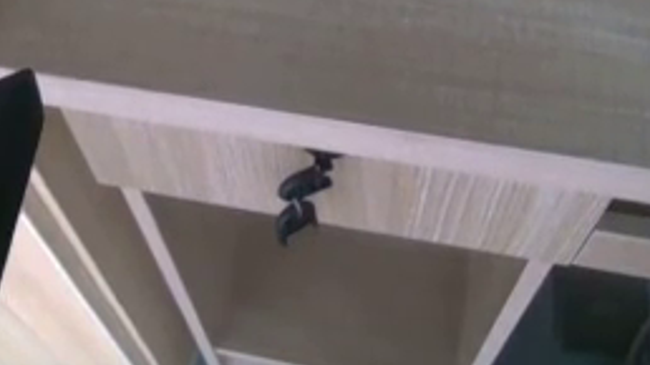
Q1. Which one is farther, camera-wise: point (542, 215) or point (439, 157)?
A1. point (542, 215)

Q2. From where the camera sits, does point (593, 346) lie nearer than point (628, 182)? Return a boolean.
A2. false

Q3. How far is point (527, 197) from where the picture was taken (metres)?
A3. 0.436 m

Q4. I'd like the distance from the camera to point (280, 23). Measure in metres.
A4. 0.399 m

